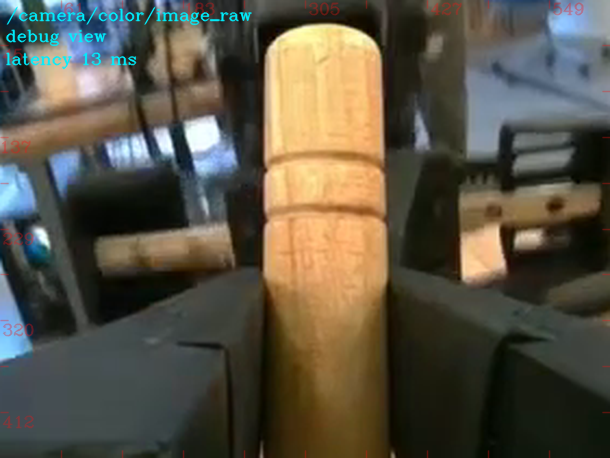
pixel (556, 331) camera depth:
0.073 m
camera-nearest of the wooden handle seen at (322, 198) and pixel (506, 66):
the wooden handle seen at (322, 198)
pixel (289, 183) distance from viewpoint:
0.101 m
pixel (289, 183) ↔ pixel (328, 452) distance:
0.037 m
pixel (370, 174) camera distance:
0.103 m
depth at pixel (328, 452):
0.096 m
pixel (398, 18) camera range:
0.229 m
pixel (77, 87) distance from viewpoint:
2.026 m
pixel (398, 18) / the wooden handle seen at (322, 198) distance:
0.148 m
